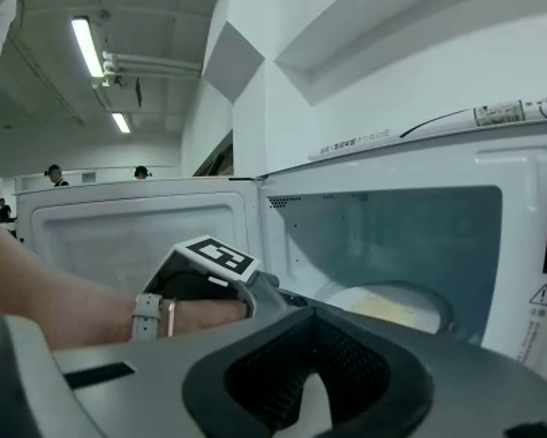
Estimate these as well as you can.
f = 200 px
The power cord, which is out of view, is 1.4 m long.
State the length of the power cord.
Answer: The power cord is 1.4 m long.
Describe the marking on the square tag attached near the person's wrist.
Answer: It has a blocky black and white pattern, like a fiducial marker, with a white border.
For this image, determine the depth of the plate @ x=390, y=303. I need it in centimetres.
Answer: 23.8
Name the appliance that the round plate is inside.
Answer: An open microwave
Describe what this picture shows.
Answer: A person's arm with a wristwatch holds a gripper device in front of an open white microwave that has a round plate inside, in a room with ceiling lights and people in the background.
